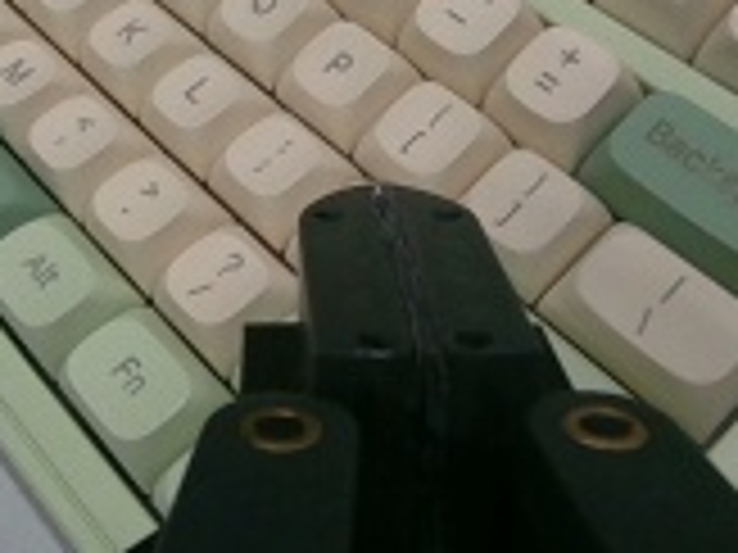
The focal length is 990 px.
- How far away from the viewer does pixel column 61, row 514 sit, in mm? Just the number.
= 136
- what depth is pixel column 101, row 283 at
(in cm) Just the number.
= 14
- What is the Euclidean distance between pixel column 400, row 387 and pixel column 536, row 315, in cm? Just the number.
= 7
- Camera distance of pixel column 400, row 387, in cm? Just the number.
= 8
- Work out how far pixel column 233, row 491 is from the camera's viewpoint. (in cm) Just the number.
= 6
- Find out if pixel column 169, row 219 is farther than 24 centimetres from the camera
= no
